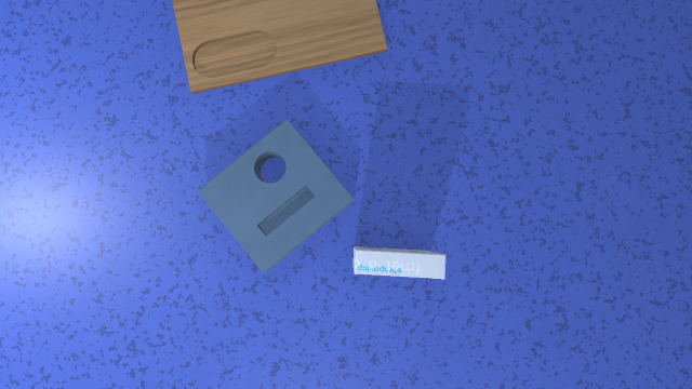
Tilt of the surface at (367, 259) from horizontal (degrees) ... 0 deg
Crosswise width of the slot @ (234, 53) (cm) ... 4 centimetres
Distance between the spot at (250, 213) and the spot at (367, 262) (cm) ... 13 centimetres
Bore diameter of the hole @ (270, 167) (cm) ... 3 centimetres
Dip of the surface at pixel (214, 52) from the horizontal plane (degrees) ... 0 deg
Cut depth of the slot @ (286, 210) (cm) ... 1 centimetre
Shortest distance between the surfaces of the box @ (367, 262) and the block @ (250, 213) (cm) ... 4 centimetres
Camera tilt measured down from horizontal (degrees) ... 85 deg
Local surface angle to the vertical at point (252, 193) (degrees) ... 90 deg
